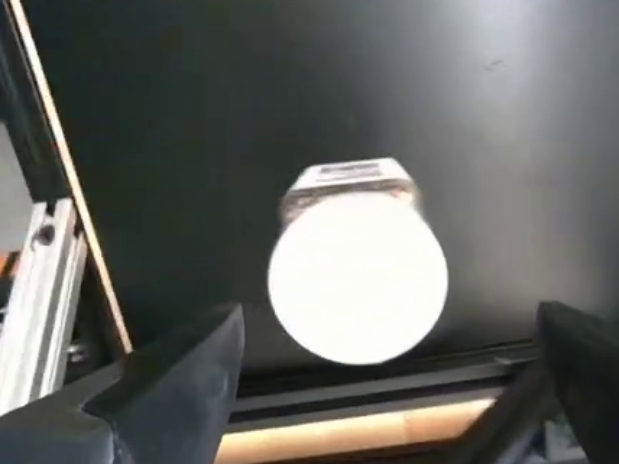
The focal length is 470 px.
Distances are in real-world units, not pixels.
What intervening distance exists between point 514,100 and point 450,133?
3.2 cm

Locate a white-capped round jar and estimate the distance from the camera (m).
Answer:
(359, 275), 0.127 m

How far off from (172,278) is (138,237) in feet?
0.086

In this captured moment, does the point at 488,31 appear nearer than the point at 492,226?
Yes

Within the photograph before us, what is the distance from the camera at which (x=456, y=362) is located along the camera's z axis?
0.231 meters

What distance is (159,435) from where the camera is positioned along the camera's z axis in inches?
2.78

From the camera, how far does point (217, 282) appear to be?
24.5cm

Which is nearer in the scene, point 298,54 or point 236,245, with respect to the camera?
point 298,54

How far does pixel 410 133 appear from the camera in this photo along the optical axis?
0.710 feet

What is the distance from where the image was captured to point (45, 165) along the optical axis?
23.4cm

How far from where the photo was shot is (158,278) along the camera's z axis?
0.247m

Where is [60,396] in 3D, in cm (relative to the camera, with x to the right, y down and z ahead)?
(-3.4, 2.3, 6.6)

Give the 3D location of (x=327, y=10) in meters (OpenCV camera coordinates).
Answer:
(0.008, -0.096, 0.206)

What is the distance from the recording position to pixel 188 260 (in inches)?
9.57

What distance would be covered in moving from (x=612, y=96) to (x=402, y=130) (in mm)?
97

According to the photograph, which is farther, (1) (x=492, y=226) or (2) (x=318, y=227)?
(1) (x=492, y=226)

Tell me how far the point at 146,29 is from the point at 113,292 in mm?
130

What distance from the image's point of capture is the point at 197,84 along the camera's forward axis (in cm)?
21.9
